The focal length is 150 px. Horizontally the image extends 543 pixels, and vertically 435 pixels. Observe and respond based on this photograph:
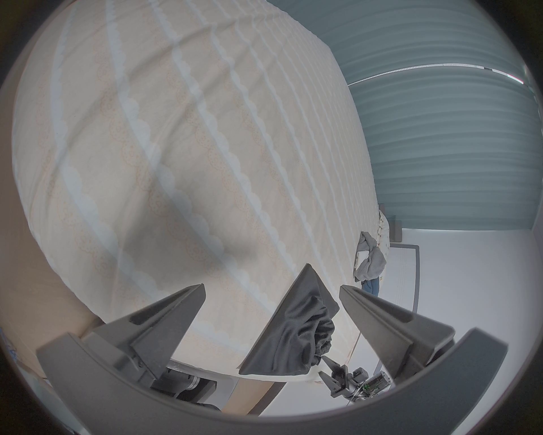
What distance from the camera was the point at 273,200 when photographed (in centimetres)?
21.6

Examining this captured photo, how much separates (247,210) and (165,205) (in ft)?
0.312

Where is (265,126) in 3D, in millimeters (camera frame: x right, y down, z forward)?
(-8, -140, 202)

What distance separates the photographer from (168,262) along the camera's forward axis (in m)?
0.117

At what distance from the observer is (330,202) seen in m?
0.364

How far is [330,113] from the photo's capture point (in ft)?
1.307

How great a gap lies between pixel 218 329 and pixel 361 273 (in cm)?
59.9

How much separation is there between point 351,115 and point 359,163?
303 mm

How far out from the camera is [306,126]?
288mm

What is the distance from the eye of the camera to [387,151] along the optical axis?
108.1cm

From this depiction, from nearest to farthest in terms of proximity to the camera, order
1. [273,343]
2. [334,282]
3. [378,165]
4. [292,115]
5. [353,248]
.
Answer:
[273,343] → [292,115] → [334,282] → [353,248] → [378,165]

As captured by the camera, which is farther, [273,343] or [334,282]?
[334,282]

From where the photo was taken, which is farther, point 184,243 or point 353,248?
point 353,248

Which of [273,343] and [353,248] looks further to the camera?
[353,248]

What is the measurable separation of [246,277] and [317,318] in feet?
0.689

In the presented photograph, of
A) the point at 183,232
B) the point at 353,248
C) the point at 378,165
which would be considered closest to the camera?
the point at 183,232

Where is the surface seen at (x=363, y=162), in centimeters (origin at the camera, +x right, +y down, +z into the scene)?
(56.5, -33.9, 76.7)

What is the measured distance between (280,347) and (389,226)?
189.6cm

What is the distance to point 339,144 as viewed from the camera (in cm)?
44.0

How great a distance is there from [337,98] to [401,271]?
1584 millimetres

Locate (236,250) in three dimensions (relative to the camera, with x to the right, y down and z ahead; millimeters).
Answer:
(-41, 39, 171)

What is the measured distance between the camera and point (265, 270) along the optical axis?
206 millimetres

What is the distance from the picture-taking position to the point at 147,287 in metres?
0.102
